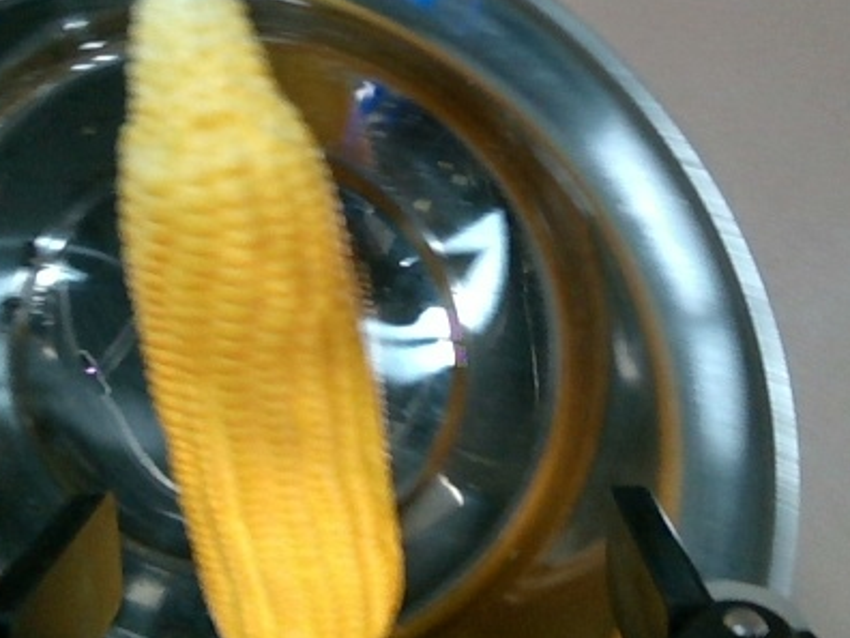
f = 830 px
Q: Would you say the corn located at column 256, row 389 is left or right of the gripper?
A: left
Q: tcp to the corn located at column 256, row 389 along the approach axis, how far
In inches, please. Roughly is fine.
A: 1
